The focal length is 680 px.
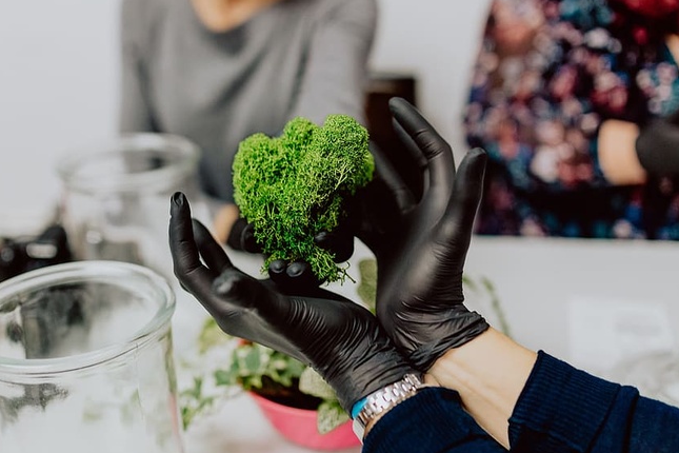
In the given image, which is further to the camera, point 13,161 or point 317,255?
point 13,161

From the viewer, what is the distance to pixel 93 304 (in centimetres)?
72

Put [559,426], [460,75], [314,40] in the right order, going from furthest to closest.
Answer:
1. [460,75]
2. [314,40]
3. [559,426]

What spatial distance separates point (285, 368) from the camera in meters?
0.72

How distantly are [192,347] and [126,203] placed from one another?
0.24m

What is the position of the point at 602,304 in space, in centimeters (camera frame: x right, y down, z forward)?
(37, 11, 97)

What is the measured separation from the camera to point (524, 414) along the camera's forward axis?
60 cm

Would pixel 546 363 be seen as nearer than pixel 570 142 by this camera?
Yes

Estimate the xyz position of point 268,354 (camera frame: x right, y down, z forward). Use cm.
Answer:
(-8, 14, 73)

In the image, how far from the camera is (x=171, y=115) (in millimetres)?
1504

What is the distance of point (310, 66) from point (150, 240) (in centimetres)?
54

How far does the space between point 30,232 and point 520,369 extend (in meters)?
0.88

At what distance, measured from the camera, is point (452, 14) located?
74.5 inches

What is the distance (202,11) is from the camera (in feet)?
4.75

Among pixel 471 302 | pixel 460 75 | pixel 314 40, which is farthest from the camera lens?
pixel 460 75

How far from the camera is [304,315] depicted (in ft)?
1.93

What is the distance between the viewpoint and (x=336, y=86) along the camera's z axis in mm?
1211

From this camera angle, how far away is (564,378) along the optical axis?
612 mm

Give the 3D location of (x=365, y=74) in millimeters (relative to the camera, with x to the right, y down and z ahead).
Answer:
(51, -298, 1332)

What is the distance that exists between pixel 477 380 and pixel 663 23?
3.60ft

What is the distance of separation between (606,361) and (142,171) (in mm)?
817

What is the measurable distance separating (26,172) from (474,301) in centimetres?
185
